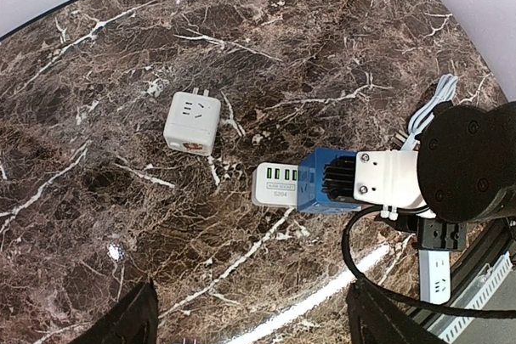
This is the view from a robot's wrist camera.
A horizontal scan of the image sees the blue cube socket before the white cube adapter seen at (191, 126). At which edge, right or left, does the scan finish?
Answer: left
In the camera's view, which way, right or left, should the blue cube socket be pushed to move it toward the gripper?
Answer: left
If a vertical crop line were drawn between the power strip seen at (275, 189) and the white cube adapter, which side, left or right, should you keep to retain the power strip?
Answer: right
